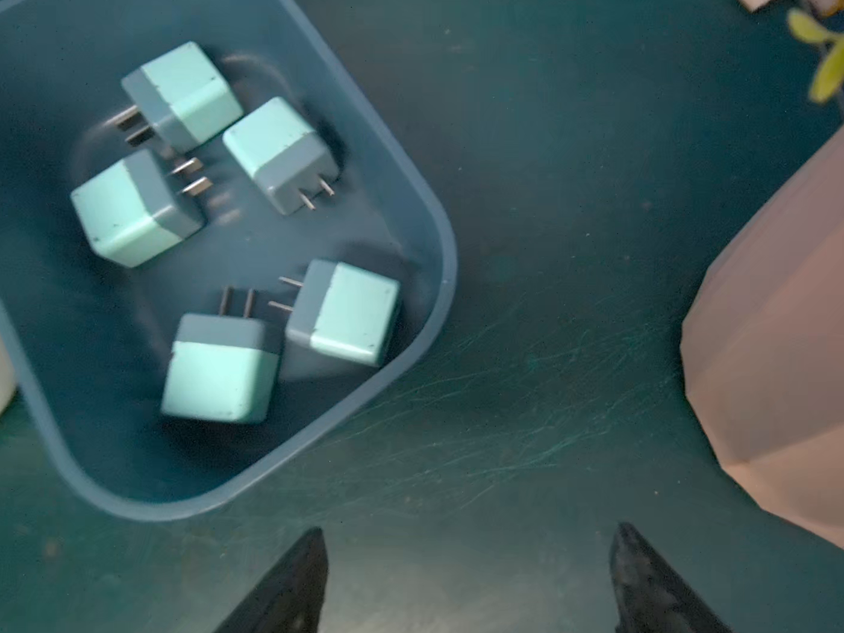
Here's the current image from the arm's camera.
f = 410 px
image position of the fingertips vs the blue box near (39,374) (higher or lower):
lower
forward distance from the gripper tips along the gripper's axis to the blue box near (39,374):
0.07m
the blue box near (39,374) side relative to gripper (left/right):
left
